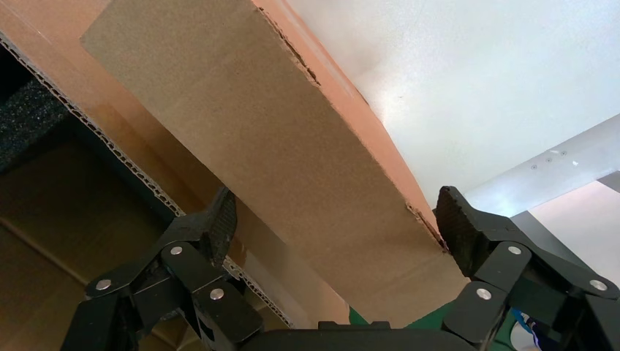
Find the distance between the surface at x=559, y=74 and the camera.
36.6 centimetres
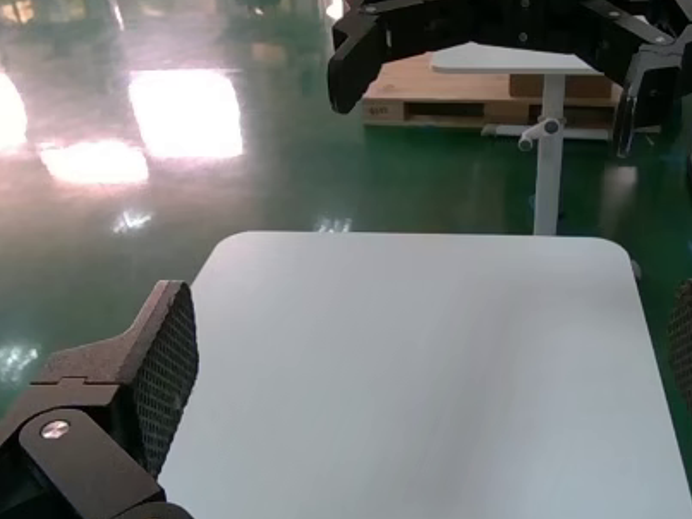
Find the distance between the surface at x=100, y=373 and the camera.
12.6 centimetres
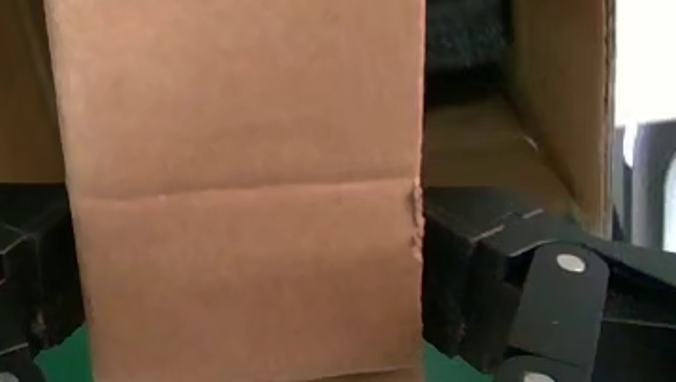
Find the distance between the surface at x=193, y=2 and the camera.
11.2 centimetres
